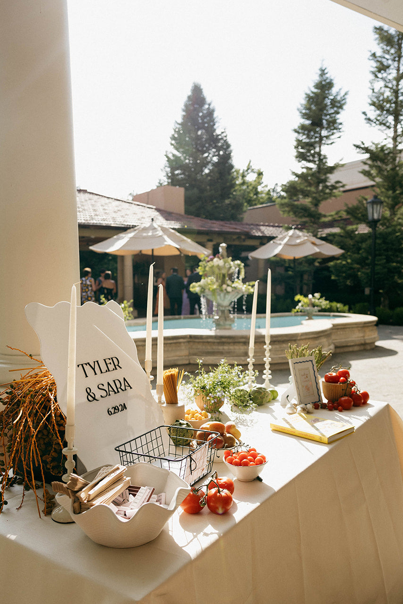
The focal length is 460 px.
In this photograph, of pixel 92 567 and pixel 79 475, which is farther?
pixel 79 475

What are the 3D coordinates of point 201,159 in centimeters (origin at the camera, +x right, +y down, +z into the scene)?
(-2, -1050, 3420)

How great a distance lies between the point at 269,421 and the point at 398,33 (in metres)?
20.0

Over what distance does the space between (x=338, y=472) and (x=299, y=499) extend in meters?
0.40

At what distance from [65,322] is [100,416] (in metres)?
0.36

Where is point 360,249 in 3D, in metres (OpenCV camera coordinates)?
(6.39, -2.12, 18.56)

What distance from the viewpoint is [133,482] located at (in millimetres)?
1422

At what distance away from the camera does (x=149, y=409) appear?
5.90 ft

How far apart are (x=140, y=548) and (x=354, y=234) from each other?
19.0 m

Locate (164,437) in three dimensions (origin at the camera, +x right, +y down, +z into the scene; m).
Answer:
(-0.15, 0.54, 1.79)

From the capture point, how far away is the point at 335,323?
945 cm

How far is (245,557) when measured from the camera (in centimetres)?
136

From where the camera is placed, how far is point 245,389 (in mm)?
2515

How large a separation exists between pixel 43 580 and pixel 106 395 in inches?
25.6

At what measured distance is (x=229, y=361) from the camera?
7614mm

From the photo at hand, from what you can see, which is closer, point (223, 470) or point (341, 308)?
point (223, 470)

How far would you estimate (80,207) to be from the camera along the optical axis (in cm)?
1661

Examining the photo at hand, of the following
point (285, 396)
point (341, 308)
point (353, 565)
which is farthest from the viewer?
point (341, 308)

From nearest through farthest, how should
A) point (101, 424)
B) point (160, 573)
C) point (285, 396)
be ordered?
1. point (160, 573)
2. point (101, 424)
3. point (285, 396)

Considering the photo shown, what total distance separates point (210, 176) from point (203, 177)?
53 cm

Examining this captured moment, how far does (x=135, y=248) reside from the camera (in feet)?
36.3

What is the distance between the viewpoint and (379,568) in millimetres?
2120

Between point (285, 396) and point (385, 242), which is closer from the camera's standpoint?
point (285, 396)
